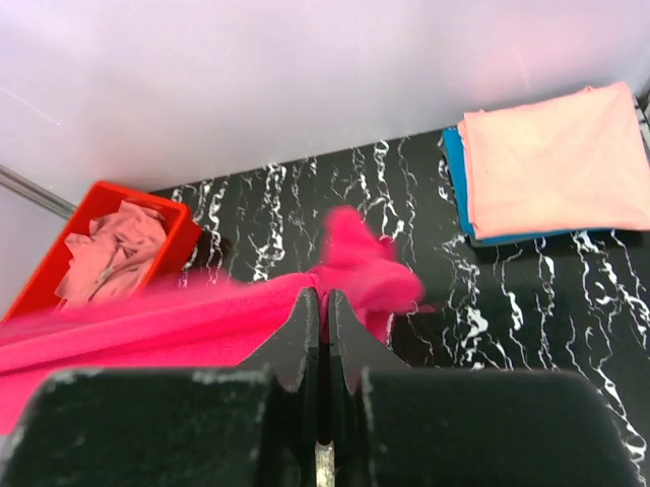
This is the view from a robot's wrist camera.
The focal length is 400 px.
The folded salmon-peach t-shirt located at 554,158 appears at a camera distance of 22 inches.
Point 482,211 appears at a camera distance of 22 inches.
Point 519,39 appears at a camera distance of 22 inches.
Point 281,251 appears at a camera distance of 28 inches.
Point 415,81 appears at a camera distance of 24 inches.
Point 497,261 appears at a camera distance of 23 inches.
